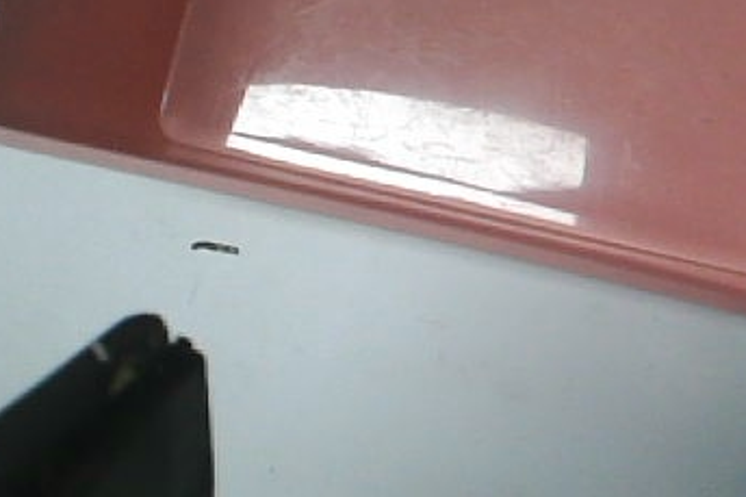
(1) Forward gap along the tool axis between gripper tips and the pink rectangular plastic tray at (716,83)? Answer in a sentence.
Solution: Along where the gripper points, the separation between its tips and the pink rectangular plastic tray at (716,83) is 22.7 cm.
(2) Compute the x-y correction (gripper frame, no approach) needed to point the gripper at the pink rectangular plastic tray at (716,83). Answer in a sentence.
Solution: The alignment correction needed for the pink rectangular plastic tray at (716,83) in the gripper frame is 5.9 cm to the right and 4.8 cm down.
